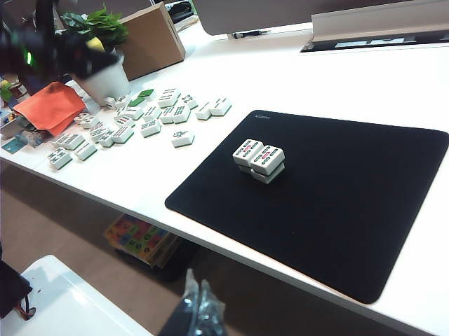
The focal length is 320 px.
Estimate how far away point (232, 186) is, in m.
0.528
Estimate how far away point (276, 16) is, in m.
0.922
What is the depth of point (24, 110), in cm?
90.9
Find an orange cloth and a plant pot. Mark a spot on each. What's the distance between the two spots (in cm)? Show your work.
Orange cloth: at (52, 108), depth ≈ 92.9 cm
Plant pot: at (109, 82), depth ≈ 93.4 cm
Gap in the image plane ≈ 18.2 cm
Depth gap = 93.4 - 92.9 = 0.5 cm
Straight-line distance = sqrt(gap in the image plane^2 + depth gap^2) = sqrt(18.2^2 + 0.5^2) = 18.2 cm
